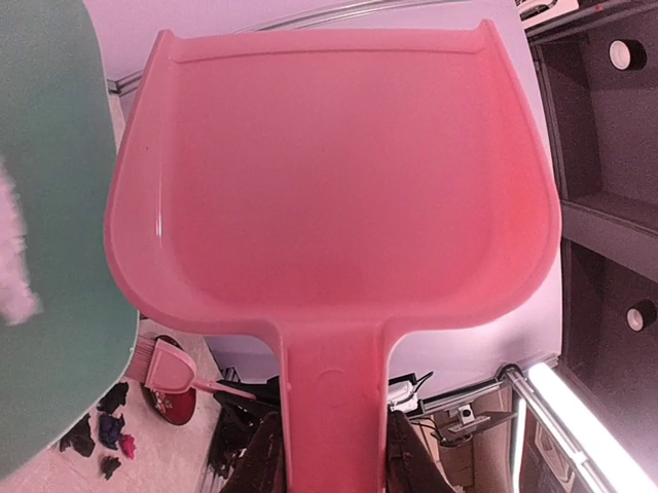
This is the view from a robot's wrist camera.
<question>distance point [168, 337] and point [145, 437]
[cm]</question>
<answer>Roughly 20.1 cm</answer>
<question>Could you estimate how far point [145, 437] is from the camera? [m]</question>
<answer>Roughly 0.444 m</answer>
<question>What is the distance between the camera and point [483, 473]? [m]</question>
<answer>Roughly 5.457 m</answer>
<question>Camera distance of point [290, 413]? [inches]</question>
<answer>Roughly 2.9 in</answer>
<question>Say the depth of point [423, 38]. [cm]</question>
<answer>Roughly 13.2 cm</answer>
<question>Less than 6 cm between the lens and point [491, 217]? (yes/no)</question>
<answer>No</answer>
